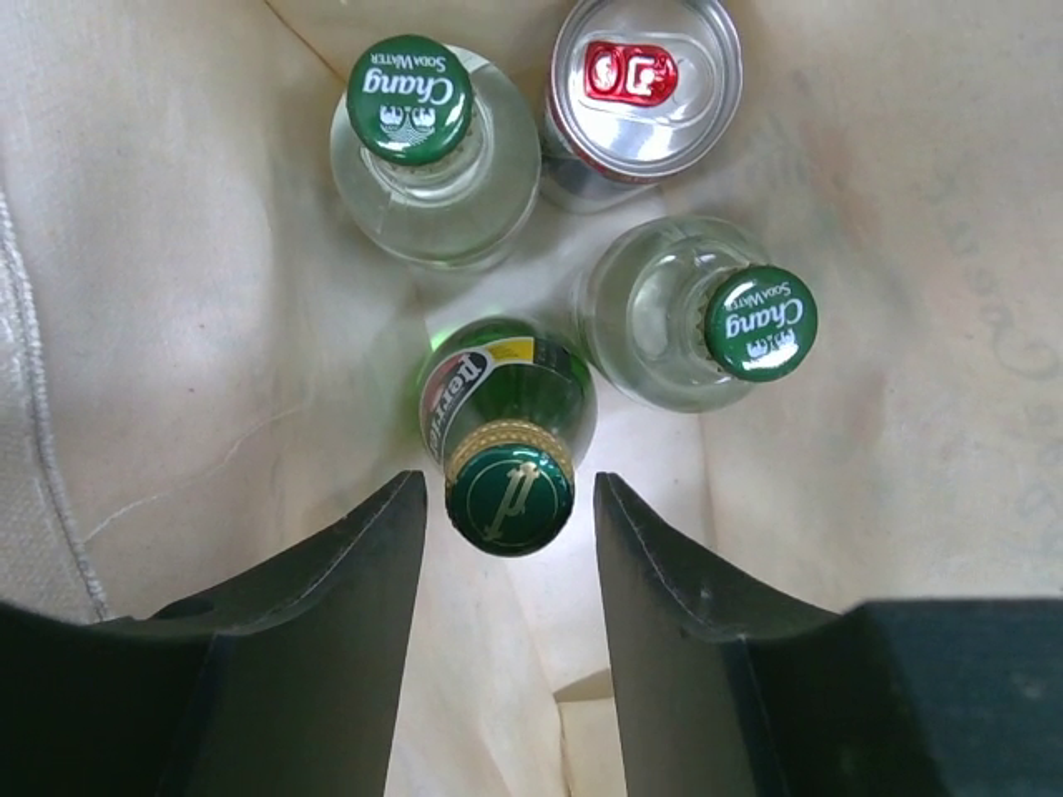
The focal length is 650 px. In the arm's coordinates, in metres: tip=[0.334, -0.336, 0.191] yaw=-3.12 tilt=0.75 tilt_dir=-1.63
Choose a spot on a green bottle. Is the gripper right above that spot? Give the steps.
Green bottle: pixel (499, 391)
Where the gripper would land: (508, 488)
Error right in the picture ≈ -0.002 m
Error up in the picture ≈ 0.018 m
Picture right, in the arm's axes = (cos(yaw), sin(yaw)) = (cos(-3.12), sin(-3.12)) = (-1.000, -0.022)
Picture up, in the arm's axes = (-sin(yaw), cos(yaw)) = (0.022, -1.000)
Move = error right * picture right + error up * picture up = -0.002 * (-1.000, -0.022) + 0.018 * (0.022, -1.000) = (0.002, -0.018) m
New position = tip + move = (0.334, -0.336) + (0.002, -0.018) = (0.336, -0.354) m
Length of the move = sqrt(0.002^2 + (-0.018)^2) = 0.018 m
Lined up (within 0.02 m)? 0.018 < 0.02, so yes
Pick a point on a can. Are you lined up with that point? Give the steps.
Can: pixel (640, 83)
Where the gripper would land: (508, 488)
Error right in the picture ≈ 0.037 m
Error up in the picture ≈ 0.100 m
Picture right, in the arm's axes = (cos(yaw), sin(yaw)) = (cos(-3.12), sin(-3.12)) = (-1.000, -0.022)
Picture up, in the arm's axes = (-sin(yaw), cos(yaw)) = (0.022, -1.000)
Move = error right * picture right + error up * picture up = 0.037 * (-1.000, -0.022) + 0.100 * (0.022, -1.000) = (-0.035, -0.101) m
New position = tip + move = (0.334, -0.336) + (-0.035, -0.101) = (0.299, -0.437) m
Length of the move = sqrt((-0.035)^2 + (-0.101)^2) = 0.107 m
Lined up (within 0.02 m)? 0.107 >= 0.02, so no
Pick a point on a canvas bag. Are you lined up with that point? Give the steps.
Canvas bag: pixel (183, 332)
Where the gripper would land: (508, 488)
Error right in the picture ≈ -0.056 m
Error up in the picture ≈ 0.036 m
Picture right, in the arm's axes = (cos(yaw), sin(yaw)) = (cos(-3.12), sin(-3.12)) = (-1.000, -0.022)
Picture up, in the arm's axes = (-sin(yaw), cos(yaw)) = (0.022, -1.000)
Move = error right * picture right + error up * picture up = -0.056 * (-1.000, -0.022) + 0.036 * (0.022, -1.000) = (0.057, -0.035) m
New position = tip + move = (0.334, -0.336) + (0.057, -0.035) = (0.391, -0.371) m
Length of the move = sqrt(0.057^2 + (-0.035)^2) = 0.067 m
Lined up (within 0.02 m)? 0.067 >= 0.02, so no
